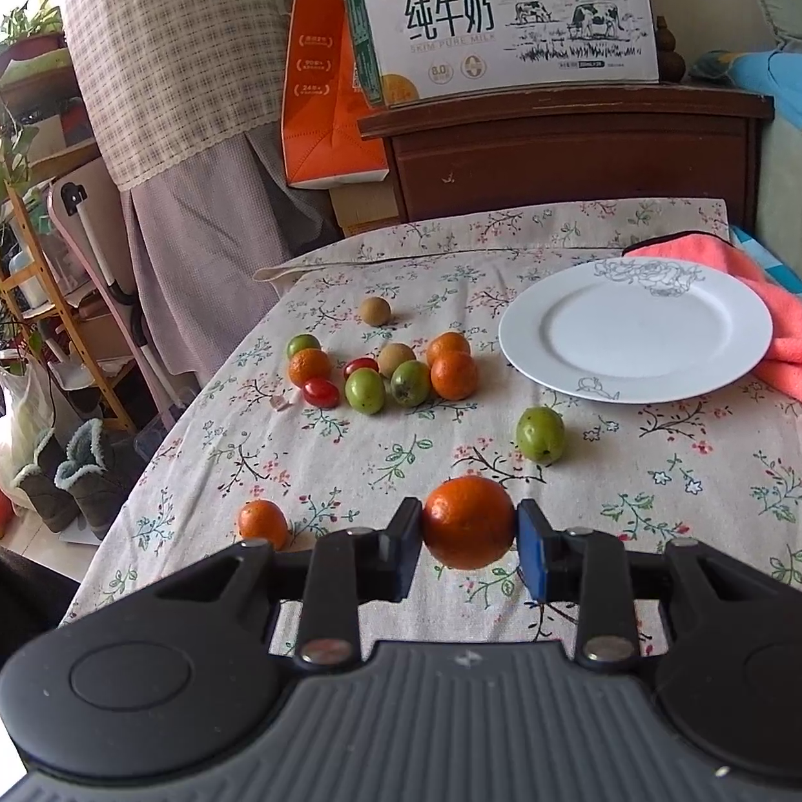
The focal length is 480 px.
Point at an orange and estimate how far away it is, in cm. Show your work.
Location: (469, 522)
Edge pixels: (468, 474), (468, 570)
Apparent size = 570 - 474 = 96 px
Physical size ≈ 2.8 cm
Distance from the camera = focal length · physical size / apparent size = 480 · 2.8 / 96 = 14.0 cm
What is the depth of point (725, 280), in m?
0.344
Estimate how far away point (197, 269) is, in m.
0.664
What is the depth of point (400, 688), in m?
0.049
